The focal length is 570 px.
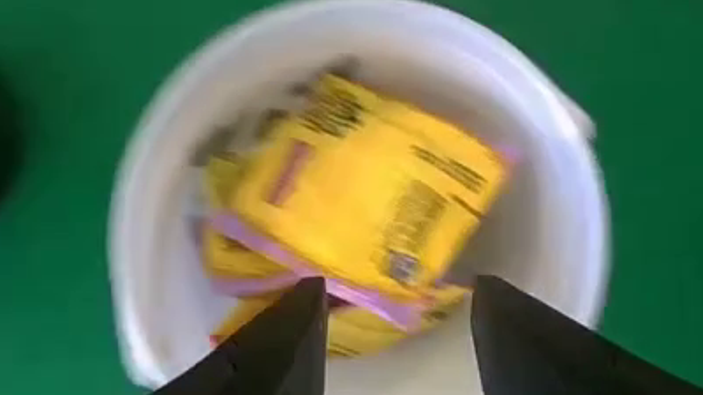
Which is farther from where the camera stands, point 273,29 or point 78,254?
point 78,254

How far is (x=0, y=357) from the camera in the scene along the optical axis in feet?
0.859

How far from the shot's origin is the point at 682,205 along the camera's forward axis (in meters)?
0.307

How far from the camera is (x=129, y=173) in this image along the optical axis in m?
0.162

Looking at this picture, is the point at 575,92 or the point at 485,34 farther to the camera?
the point at 575,92

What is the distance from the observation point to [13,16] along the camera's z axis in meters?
0.272

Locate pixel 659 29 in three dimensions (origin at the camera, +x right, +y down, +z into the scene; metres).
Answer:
(0.169, -0.092, 0.312)

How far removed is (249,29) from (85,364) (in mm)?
186

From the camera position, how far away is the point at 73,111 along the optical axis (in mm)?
273

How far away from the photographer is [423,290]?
195 mm

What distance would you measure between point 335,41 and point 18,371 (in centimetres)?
21.2

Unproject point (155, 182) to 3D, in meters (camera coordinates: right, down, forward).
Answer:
(-0.061, -0.005, 0.178)

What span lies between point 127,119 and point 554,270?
20.5 centimetres

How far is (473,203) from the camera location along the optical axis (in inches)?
7.75

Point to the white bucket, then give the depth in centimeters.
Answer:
(562,219), 18.8 centimeters

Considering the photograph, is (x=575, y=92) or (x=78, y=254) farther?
(x=575, y=92)

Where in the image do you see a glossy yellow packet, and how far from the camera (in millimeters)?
(360, 193), 197 millimeters

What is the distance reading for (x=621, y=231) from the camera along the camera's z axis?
11.88 inches

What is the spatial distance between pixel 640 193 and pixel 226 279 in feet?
0.748
